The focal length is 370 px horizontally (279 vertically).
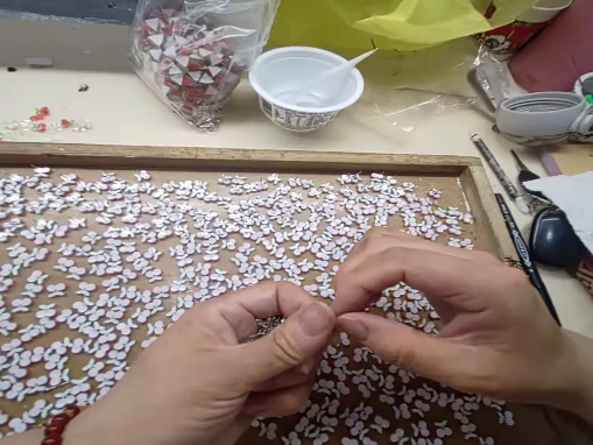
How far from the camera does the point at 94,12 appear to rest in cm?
33.1

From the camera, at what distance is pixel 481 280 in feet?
0.47

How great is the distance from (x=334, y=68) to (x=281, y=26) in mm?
94

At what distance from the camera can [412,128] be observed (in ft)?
1.07

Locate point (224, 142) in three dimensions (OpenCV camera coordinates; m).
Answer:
(-0.058, -0.088, 0.292)

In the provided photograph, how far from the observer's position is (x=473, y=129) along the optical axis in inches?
13.13

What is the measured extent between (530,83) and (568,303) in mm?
287

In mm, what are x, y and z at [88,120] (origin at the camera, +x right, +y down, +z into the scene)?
(-163, -106, 279)

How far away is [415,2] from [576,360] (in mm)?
270

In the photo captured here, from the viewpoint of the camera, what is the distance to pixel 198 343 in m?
0.16

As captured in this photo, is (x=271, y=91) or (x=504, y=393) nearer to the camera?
(x=504, y=393)

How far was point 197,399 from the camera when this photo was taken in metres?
0.14

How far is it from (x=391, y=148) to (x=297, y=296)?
0.20m

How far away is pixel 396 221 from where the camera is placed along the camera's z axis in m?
0.28

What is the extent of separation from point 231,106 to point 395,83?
16.5 centimetres

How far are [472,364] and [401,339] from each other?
0.094 feet

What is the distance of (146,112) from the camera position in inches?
11.47

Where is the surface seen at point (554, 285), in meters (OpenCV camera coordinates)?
(0.194, 0.060, 0.283)

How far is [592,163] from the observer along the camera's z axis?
12.77 inches
